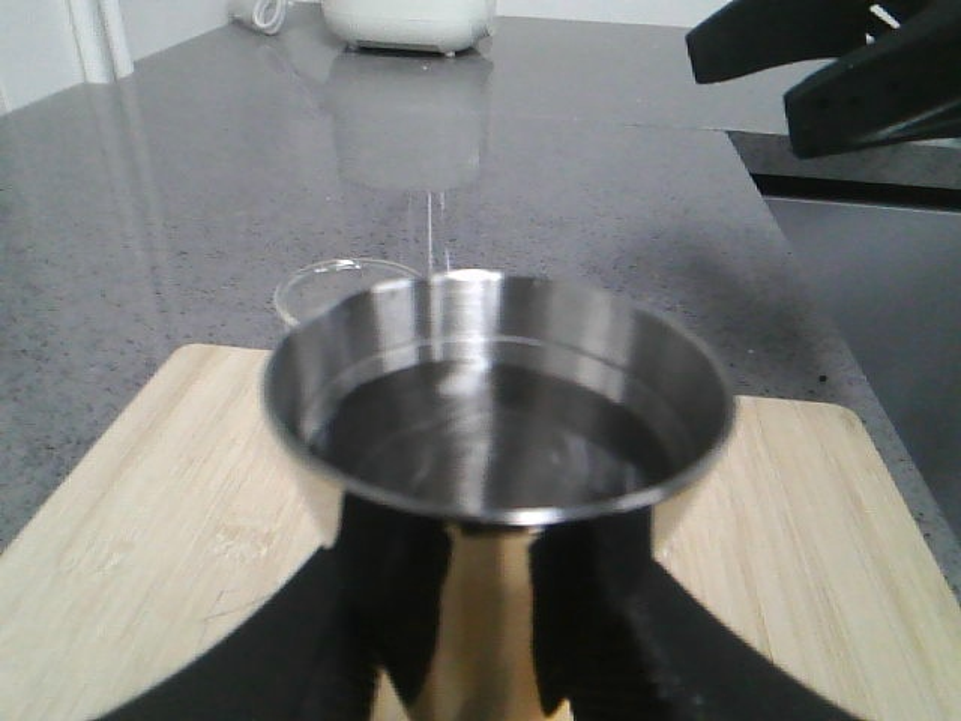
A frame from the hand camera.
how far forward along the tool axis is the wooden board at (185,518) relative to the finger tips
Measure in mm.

101 millimetres

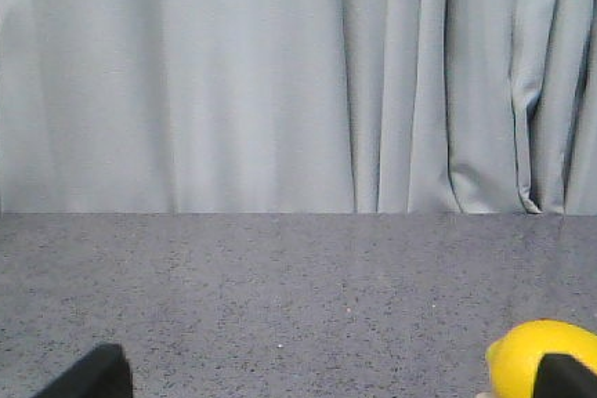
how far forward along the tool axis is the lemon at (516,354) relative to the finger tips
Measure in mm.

236 millimetres

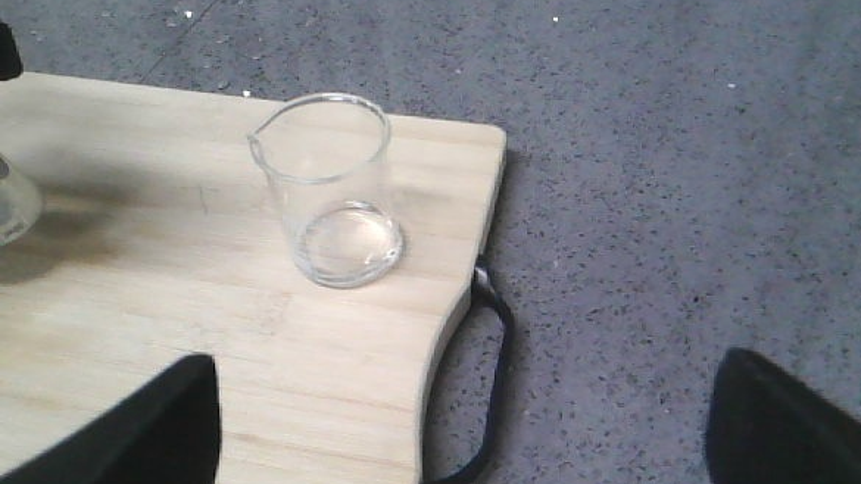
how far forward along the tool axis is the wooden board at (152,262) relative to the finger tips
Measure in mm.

165 millimetres

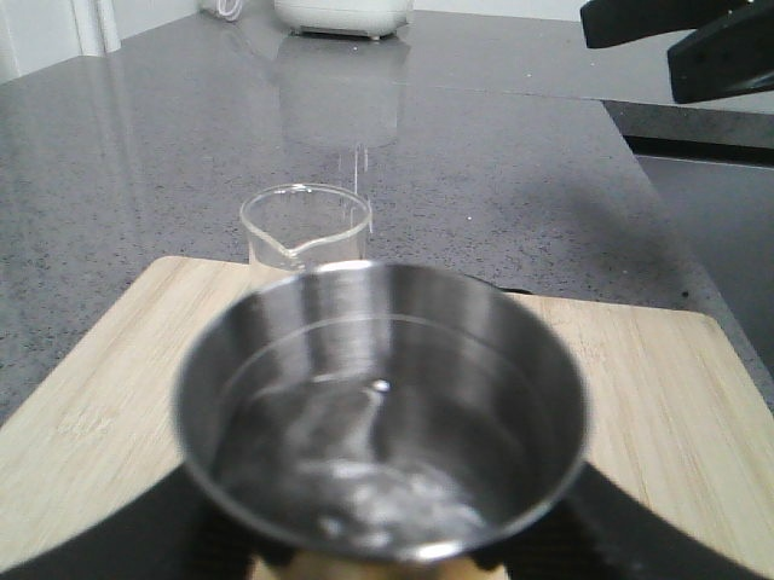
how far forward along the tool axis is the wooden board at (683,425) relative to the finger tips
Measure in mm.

91 millimetres

